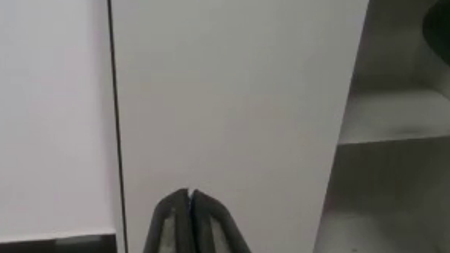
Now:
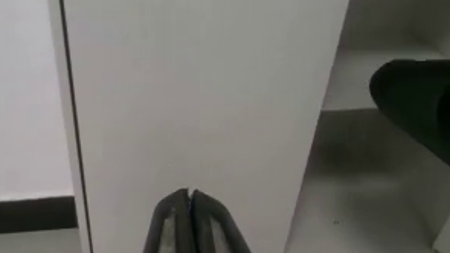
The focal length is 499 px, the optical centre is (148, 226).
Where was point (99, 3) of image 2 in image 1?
[149, 49]
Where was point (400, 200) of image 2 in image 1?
[413, 229]
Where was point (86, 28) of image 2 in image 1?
[137, 70]
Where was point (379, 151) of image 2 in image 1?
[389, 186]
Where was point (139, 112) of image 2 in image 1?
[180, 143]
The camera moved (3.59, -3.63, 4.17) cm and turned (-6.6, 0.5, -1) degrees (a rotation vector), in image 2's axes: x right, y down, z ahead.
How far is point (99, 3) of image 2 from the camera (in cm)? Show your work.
In image 1: (149, 49)
Lens distortion: small
Without the rotation = (149, 49) rotated by (6.6, -0.5, 1) degrees = (148, -19)
Shift in x = 148 − 99 = 49 px
Pixels from centre = 148 − 148 = 0 px
Depth = (focal length × move right − pixels from centre × move ahead) / shift = (499 × 3.59 − 0 × 4.17) / 49 = (1791.41 − 0) / 49 = 1791.41 / 49 = 36.6 cm
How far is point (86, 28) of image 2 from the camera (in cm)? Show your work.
In image 1: (137, 70)
Lens distortion: small
Without the rotation = (137, 70) rotated by (6.6, -0.5, 1) degrees = (135, 4)
Shift in x = 135 − 86 = 49 px
Pixels from centre = 135 − 148 = -13 px
Depth = (focal length × move right − pixels from centre × move ahead) / shift = (499 × 3.59 − (-13) × 4.17) / 49 = (1791.41 − (-54.21)) / 49 = 1845.62 / 49 = 37.7 cm
